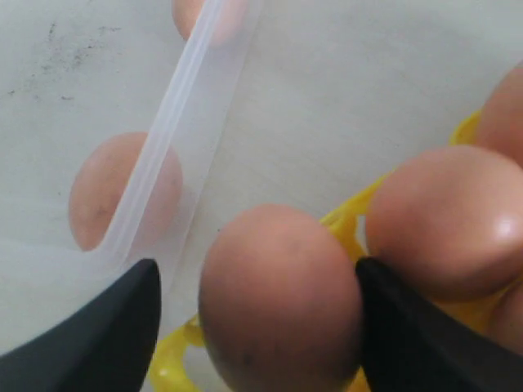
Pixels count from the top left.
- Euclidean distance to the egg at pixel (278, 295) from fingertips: 3.0 cm
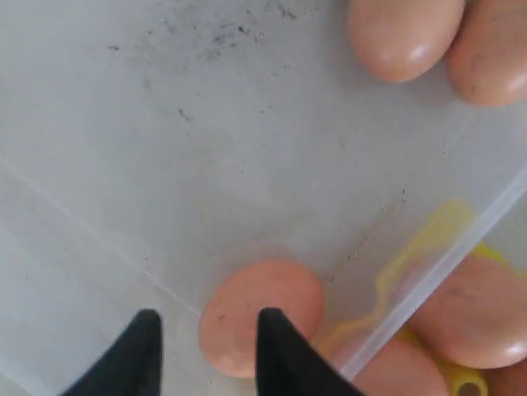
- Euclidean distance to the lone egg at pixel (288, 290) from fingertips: 8.8 cm
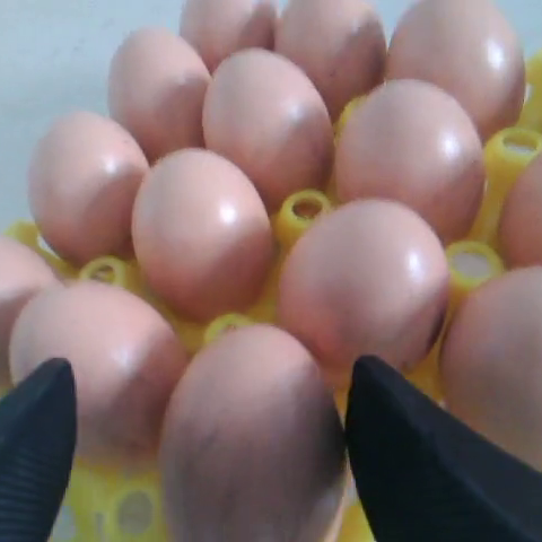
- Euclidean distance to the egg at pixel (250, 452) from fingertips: 1.8 cm
